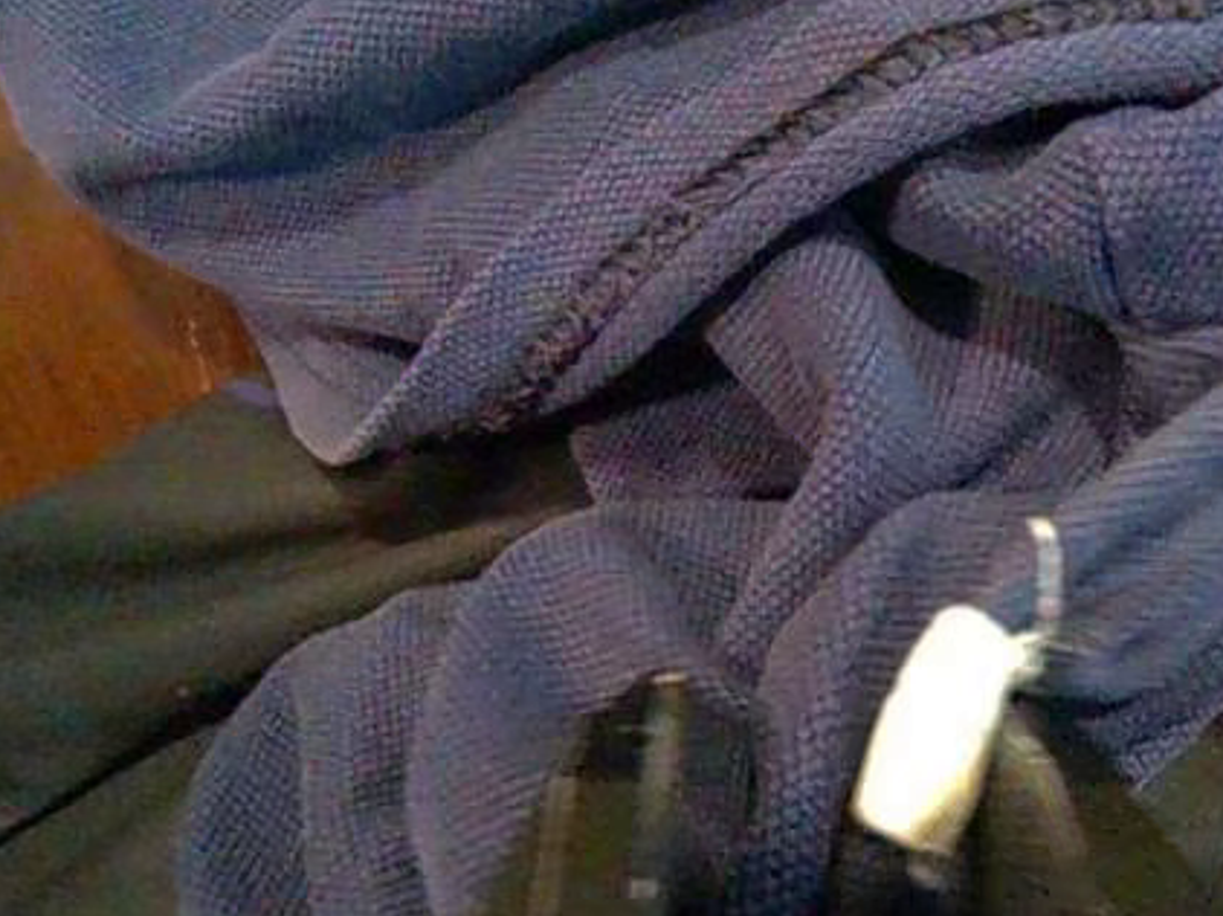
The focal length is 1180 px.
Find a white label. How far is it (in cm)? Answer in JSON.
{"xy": [934, 726], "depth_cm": 8.7}
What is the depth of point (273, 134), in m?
0.123
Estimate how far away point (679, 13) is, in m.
0.111
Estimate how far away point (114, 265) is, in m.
0.204
